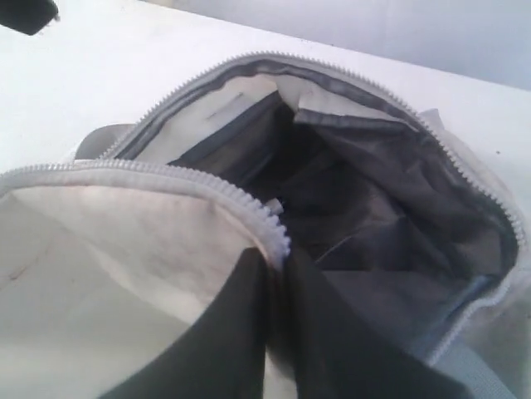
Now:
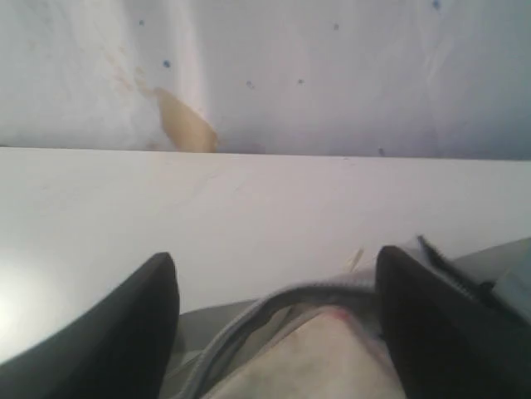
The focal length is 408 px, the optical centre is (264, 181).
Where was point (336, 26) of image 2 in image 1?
out of view
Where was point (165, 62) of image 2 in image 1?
out of view
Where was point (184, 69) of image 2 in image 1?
out of view
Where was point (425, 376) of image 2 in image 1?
on the gripper
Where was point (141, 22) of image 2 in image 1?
out of view
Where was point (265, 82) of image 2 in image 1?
out of view
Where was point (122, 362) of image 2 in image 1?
on the gripper
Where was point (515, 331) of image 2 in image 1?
on the gripper
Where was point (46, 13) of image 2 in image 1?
out of view
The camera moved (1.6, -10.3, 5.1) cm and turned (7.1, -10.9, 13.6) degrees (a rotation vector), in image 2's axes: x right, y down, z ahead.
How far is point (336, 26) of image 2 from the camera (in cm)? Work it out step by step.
Same point in image 1: out of view, so can't triangulate
Estimated depth: about 42.8 cm
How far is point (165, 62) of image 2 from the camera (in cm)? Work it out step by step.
Same point in image 1: out of view, so can't triangulate
Estimated depth: about 56.3 cm
